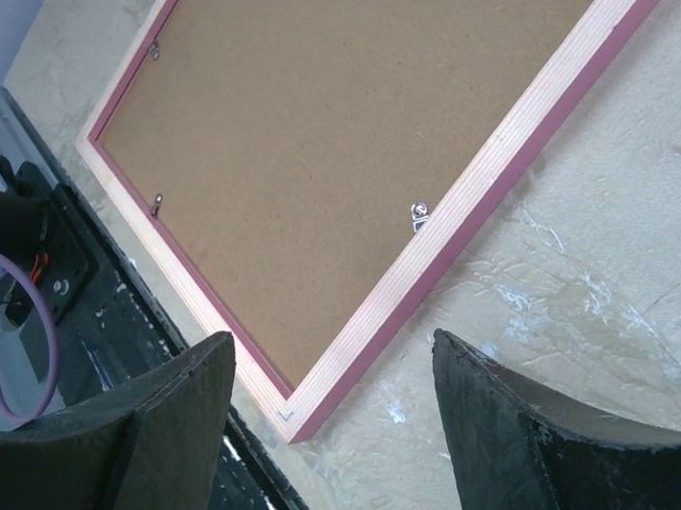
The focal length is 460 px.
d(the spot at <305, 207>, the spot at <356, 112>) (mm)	60
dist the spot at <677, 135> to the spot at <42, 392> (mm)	472
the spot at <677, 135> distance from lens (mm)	186
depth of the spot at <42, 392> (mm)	389
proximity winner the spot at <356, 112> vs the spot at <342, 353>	spot at <342, 353>
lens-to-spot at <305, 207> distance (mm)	263
